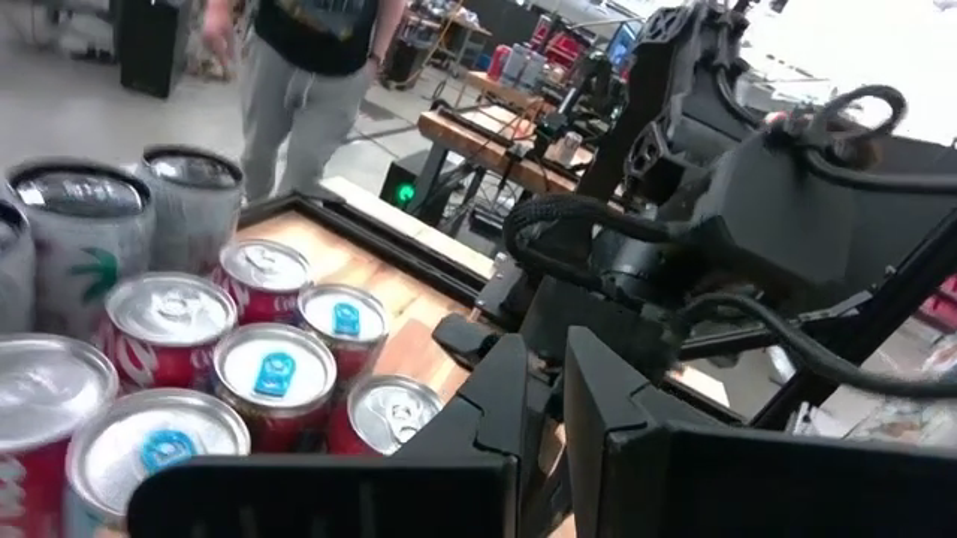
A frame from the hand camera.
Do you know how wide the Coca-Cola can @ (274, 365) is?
5.0 centimetres
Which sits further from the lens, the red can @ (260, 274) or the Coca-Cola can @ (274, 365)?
The red can
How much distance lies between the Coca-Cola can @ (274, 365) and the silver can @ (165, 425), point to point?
5.0 centimetres
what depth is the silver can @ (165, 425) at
17.2 centimetres
